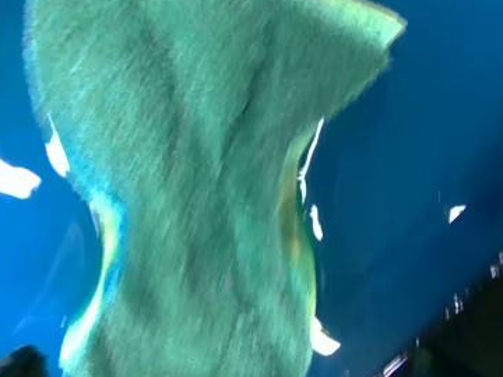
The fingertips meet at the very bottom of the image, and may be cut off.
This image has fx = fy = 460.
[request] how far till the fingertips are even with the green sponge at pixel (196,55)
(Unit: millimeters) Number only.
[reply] 14
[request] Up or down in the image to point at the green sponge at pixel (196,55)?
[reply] up
